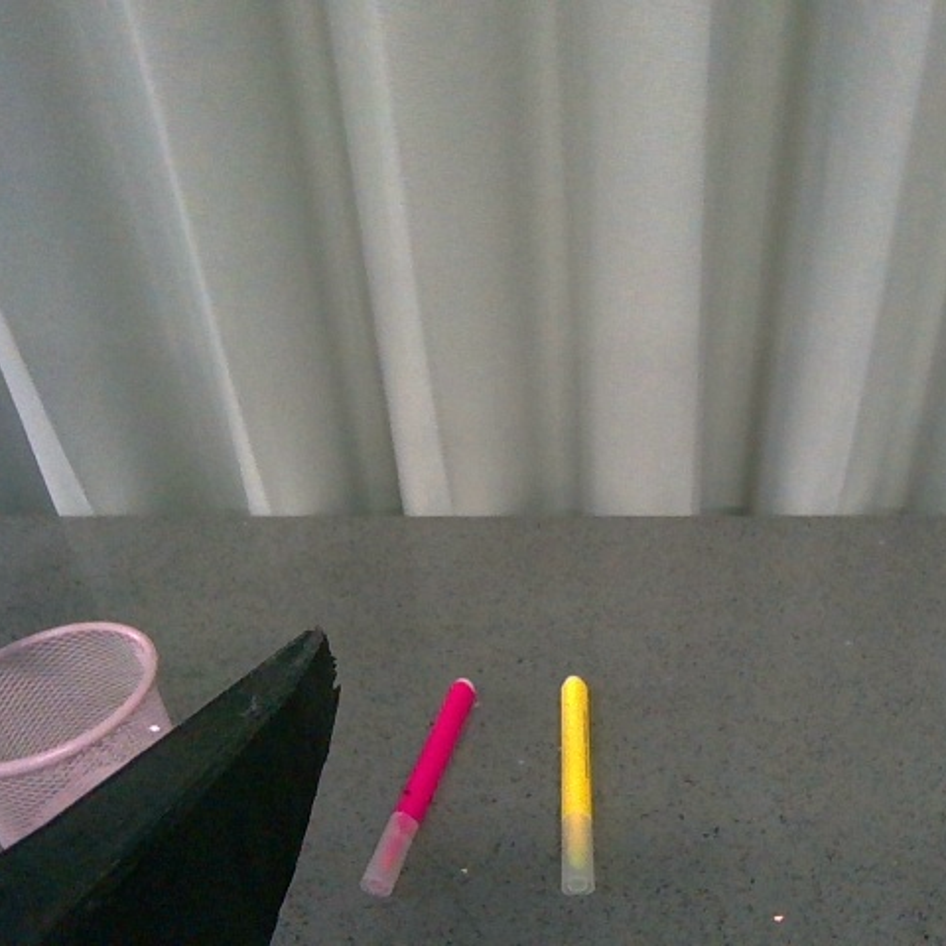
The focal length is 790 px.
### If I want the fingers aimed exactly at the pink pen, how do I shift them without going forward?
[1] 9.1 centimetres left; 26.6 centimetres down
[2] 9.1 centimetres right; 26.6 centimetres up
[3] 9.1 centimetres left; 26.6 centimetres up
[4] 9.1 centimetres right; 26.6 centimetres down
1

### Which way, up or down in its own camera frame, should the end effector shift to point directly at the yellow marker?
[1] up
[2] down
2

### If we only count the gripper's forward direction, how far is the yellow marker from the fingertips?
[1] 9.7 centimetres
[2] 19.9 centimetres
2

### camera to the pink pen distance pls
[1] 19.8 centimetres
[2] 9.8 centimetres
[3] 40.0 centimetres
3

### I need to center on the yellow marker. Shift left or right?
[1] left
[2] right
1

